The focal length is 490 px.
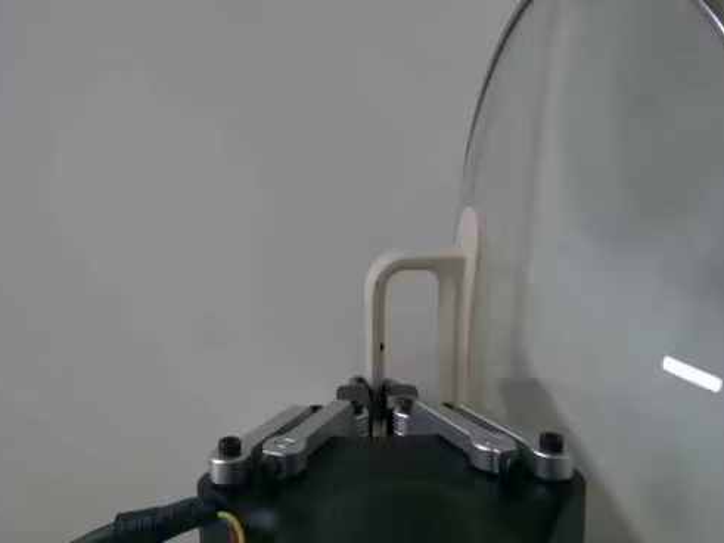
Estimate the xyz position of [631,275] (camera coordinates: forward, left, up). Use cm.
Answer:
(35.1, -19.4, -0.3)

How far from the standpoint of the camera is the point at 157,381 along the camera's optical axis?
70.4cm

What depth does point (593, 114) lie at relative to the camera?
1.408ft

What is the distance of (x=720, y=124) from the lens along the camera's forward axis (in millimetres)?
264

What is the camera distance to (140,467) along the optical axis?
29.25 inches

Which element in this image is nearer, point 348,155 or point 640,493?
point 640,493

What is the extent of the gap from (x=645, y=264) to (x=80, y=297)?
0.683 m

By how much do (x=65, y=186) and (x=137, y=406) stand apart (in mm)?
332

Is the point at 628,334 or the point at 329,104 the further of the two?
the point at 329,104

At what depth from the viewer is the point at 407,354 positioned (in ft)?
2.203

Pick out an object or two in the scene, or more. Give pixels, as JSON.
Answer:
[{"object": "glass lid", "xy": [640, 222]}]

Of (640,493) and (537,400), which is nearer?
(640,493)

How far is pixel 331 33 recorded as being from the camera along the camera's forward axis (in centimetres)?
57.2

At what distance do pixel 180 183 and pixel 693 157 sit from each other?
552mm

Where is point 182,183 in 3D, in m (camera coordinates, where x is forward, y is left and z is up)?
(0.627, 0.236, 0.114)

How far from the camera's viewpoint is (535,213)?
586 millimetres

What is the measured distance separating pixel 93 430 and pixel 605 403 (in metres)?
0.711

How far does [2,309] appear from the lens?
0.677 m
